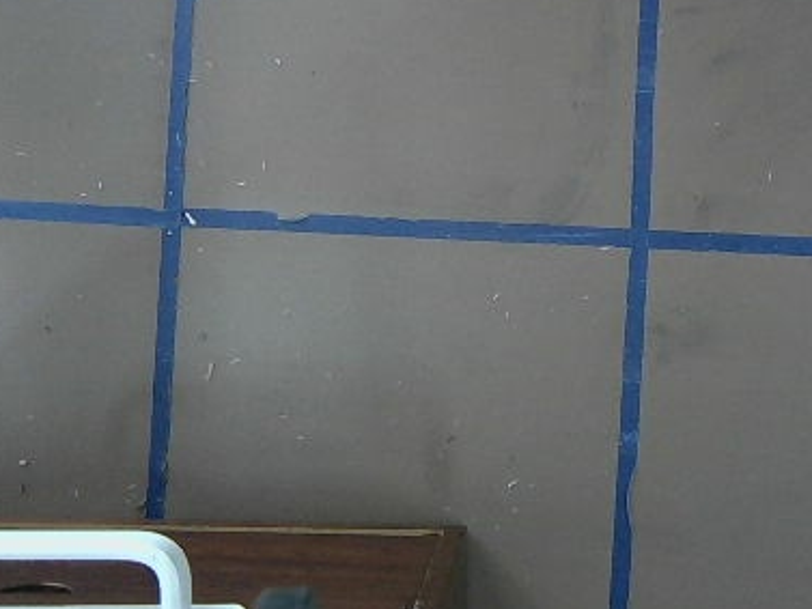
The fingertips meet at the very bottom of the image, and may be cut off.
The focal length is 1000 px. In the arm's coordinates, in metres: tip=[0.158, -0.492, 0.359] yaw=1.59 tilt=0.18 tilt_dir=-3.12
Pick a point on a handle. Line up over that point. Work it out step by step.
Handle: at (20, 545)
Where the gripper would land: (573, 407)
Gap right in the picture ≈ -0.231 m
Gap up in the picture ≈ -0.043 m
Picture right, in the arm's axes = (cos(yaw), sin(yaw)) = (cos(1.59), sin(1.59)) = (-0.019, 1.000)
Picture up, in the arm's axes = (-sin(yaw), cos(yaw)) = (-1.000, -0.019)
Move = gap right × picture right + gap up × picture up = -0.231 × (-0.019, 1.000) + (-0.043) × (-1.000, -0.019) = (0.047, -0.230) m
New position = tip + move = (0.158, -0.492) + (0.047, -0.230) = (0.205, -0.722) m
Length of the move = √(0.047² + (-0.230)²) = 0.235 m
Lined up before the move (within 0.02 m)? 0.235 ≥ 0.02, so no
